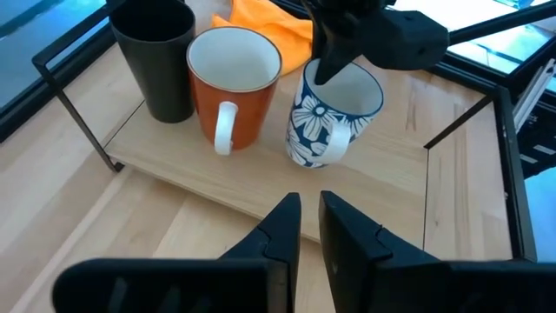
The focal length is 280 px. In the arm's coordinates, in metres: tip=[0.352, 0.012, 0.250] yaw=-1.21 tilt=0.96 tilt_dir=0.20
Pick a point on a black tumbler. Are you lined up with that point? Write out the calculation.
Black tumbler: at (153, 23)
Where the gripper would land if lowered straight down: (241, 300)
Gap right in the picture ≈ -0.128 m
Gap up in the picture ≈ 0.241 m
Picture right, in the arm's axes = (cos(yaw), sin(yaw)) = (cos(-1.21), sin(-1.21)) = (0.353, -0.936)
Picture up, in the arm's axes = (-sin(yaw), cos(yaw)) = (0.936, 0.353)
Move = gap right · picture right + gap up · picture up = -0.128 · (0.353, -0.936) + 0.241 · (0.936, 0.353) = (0.180, 0.205) m
New position = tip + move = (0.352, 0.012) + (0.180, 0.205) = (0.532, 0.217) m
Length of the move = √(0.180² + 0.205²) = 0.273 m
Lined up (within 0.02 m)? 0.273 ≥ 0.02, so no
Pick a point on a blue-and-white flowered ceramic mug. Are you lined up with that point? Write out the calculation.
Blue-and-white flowered ceramic mug: at (319, 144)
Where the gripper would land if lowered straight down: (241, 300)
Gap right in the picture ≈ 0.057 m
Gap up in the picture ≈ 0.129 m
Picture right, in the arm's axes = (cos(yaw), sin(yaw)) = (cos(-1.21), sin(-1.21)) = (0.353, -0.936)
Picture up, in the arm's axes = (-sin(yaw), cos(yaw)) = (0.936, 0.353)
Move = gap right · picture right + gap up · picture up = 0.057 · (0.353, -0.936) + 0.129 · (0.936, 0.353) = (0.141, -0.008) m
New position = tip + move = (0.352, 0.012) + (0.141, -0.008) = (0.493, 0.004) m
Length of the move = √(0.141² + (-0.008)²) = 0.141 m
Lined up (within 0.02 m)? 0.141 ≥ 0.02, so no
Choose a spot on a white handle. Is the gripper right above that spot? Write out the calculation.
White handle: at (228, 108)
Where the gripper would land if lowered straight down: (241, 300)
Gap right in the picture ≈ -0.038 m
Gap up in the picture ≈ 0.142 m
Picture right, in the arm's axes = (cos(yaw), sin(yaw)) = (cos(-1.21), sin(-1.21)) = (0.353, -0.936)
Picture up, in the arm's axes = (-sin(yaw), cos(yaw)) = (0.936, 0.353)
Move = gap right · picture right + gap up · picture up = -0.038 · (0.353, -0.936) + 0.142 · (0.936, 0.353) = (0.119, 0.086) m
New position = tip + move = (0.352, 0.012) + (0.119, 0.086) = (0.471, 0.098) m
Length of the move = √(0.119² + 0.086²) = 0.147 m
Lined up (within 0.02 m)? 0.147 ≥ 0.02, so no
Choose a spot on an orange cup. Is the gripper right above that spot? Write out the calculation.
Orange cup: at (234, 60)
Where the gripper would land if lowered straight down: (241, 300)
Gap right in the picture ≈ -0.039 m
Gap up in the picture ≈ 0.220 m
Picture right, in the arm's axes = (cos(yaw), sin(yaw)) = (cos(-1.21), sin(-1.21)) = (0.353, -0.936)
Picture up, in the arm's axes = (-sin(yaw), cos(yaw)) = (0.936, 0.353)
Move = gap right · picture right + gap up · picture up = -0.039 · (0.353, -0.936) + 0.220 · (0.936, 0.353) = (0.192, 0.114) m
New position = tip + move = (0.352, 0.012) + (0.192, 0.114) = (0.544, 0.126) m
Length of the move = √(0.192² + 0.114²) = 0.223 m
Lined up (within 0.02 m)? 0.223 ≥ 0.02, so no
